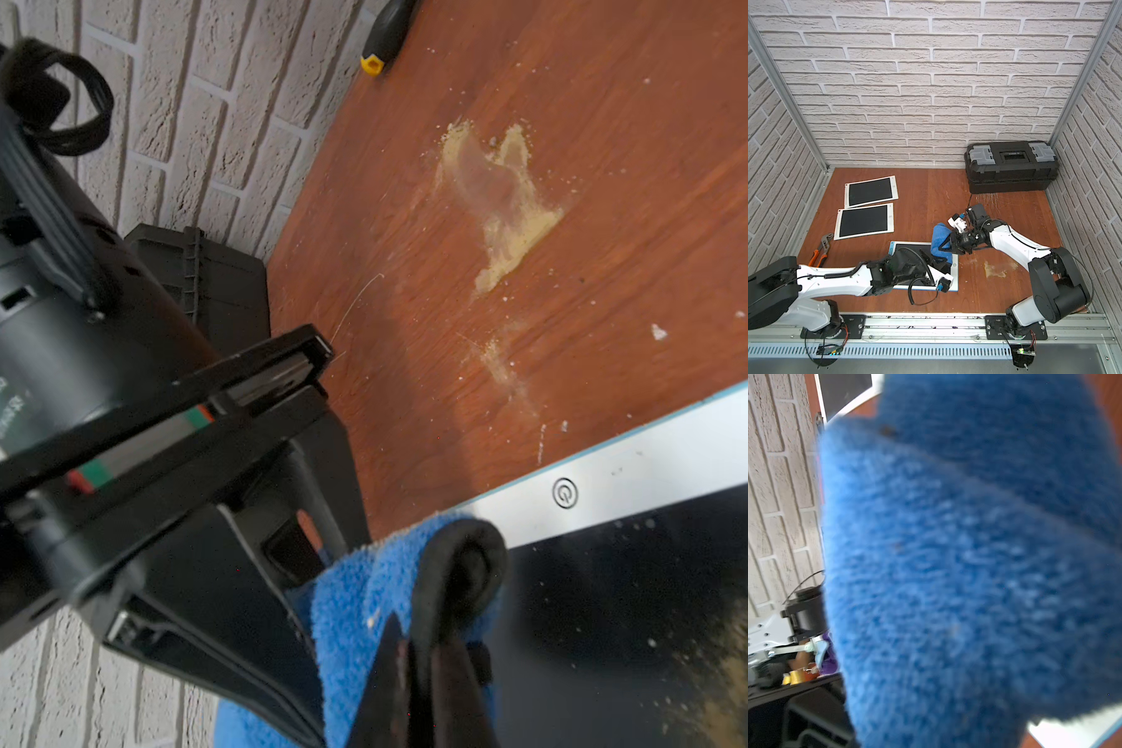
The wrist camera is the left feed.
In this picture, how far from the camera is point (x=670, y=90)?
16.2 centimeters
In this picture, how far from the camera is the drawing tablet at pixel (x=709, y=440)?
13.5 centimeters
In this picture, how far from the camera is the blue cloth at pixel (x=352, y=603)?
9.9 centimeters
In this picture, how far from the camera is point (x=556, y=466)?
18.6 centimeters
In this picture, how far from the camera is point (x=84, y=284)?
12.6 centimeters
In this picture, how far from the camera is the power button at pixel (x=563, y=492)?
18.2 centimeters
